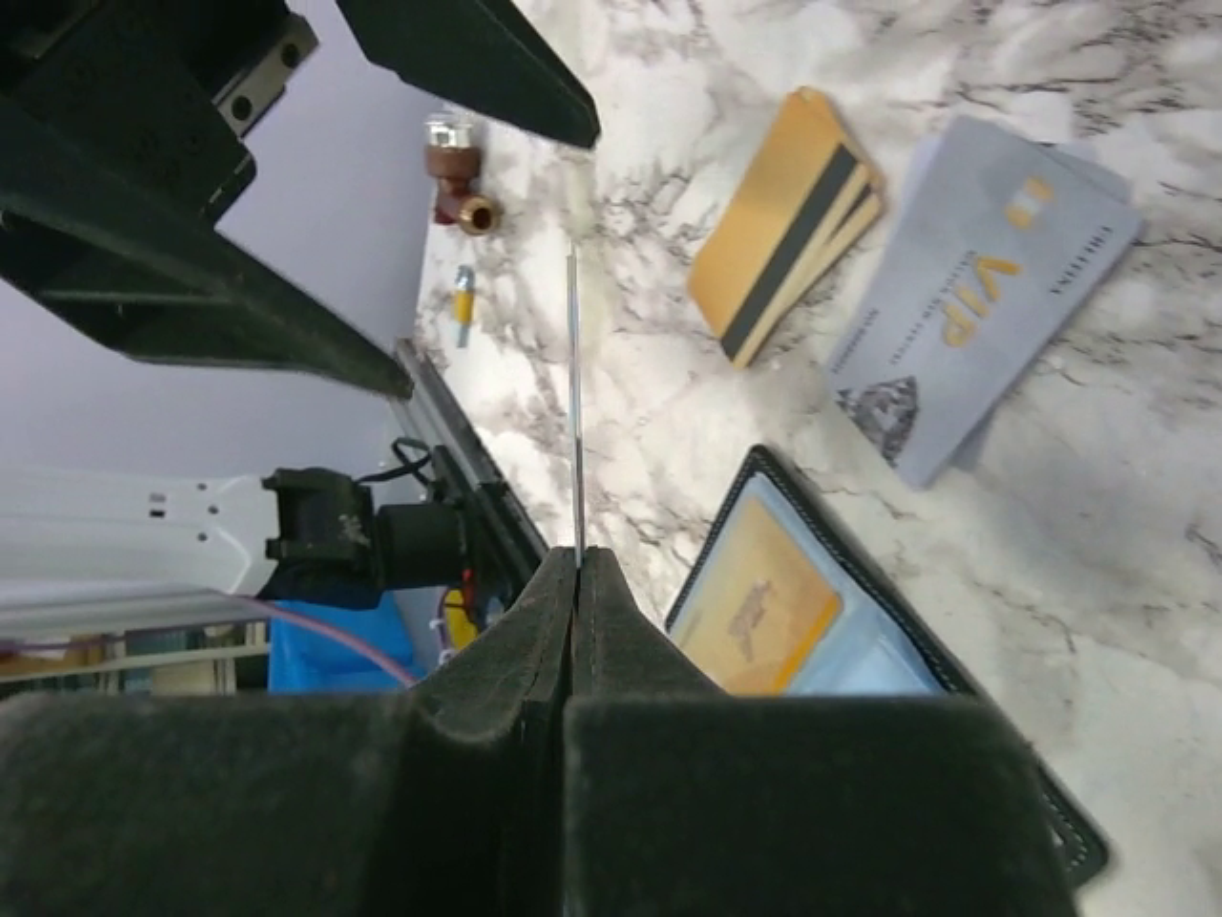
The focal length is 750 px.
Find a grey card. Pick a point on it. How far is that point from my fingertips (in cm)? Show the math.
Where the fingertips would meet: at (585, 561), depth ≈ 14.9 cm
Grey card: at (1003, 239), depth ≈ 19.2 cm
Ahead = object depth - fingertip depth = 19.2 - 14.9 = 4.3 cm
Right of the fingertips ≈ 10.6 cm
Down from the fingertips ≈ -7.7 cm
Straight-line distance = sqrt(ahead^2 + right^2 + down^2) = sqrt(4.3^2 + 10.6^2 + (-7.7)^2) = 13.8 cm
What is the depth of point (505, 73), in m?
0.17
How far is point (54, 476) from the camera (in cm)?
40.7
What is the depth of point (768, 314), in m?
0.27
